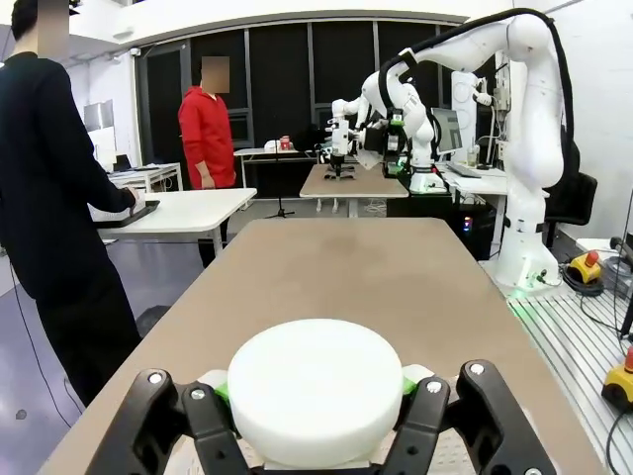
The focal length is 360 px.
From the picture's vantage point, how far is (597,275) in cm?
81.9

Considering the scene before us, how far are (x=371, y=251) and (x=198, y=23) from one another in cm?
466.1

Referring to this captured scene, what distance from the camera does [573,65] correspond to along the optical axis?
102.72 inches

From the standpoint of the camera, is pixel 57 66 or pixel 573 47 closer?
pixel 57 66

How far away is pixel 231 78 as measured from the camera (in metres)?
4.507

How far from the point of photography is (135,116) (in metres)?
4.737

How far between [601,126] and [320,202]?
11.536 feet

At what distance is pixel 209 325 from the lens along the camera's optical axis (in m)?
0.542

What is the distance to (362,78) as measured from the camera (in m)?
4.419

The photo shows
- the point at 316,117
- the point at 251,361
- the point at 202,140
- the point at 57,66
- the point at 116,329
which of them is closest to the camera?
the point at 251,361

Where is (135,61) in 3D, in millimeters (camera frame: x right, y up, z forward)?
(-2726, 2779, 4496)

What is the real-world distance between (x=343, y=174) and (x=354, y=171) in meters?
0.132

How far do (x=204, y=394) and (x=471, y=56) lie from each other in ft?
2.949

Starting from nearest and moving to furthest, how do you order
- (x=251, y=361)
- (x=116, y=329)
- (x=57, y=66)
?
(x=251, y=361) < (x=57, y=66) < (x=116, y=329)

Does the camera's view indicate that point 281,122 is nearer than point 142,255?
No

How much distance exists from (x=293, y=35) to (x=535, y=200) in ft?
14.557

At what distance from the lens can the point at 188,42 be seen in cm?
431.1

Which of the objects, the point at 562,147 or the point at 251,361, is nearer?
the point at 251,361

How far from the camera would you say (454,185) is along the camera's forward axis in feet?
6.278

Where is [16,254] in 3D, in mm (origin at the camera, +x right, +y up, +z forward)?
(-878, -31, 791)

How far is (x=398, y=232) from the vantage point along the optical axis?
3.096 feet

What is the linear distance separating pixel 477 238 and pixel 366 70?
3.052 m

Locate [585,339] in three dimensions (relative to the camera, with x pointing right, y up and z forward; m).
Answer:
(0.608, -0.215, 0.621)
